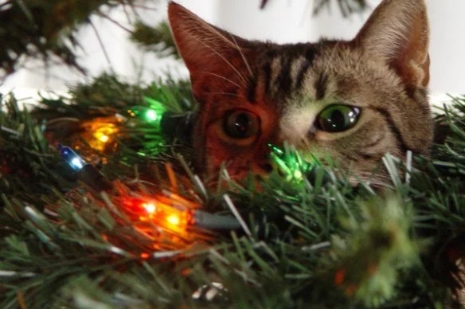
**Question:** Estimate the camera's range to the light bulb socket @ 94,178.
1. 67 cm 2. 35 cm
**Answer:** 2. 35 cm

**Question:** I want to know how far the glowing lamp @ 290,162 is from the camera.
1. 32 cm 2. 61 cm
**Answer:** 1. 32 cm

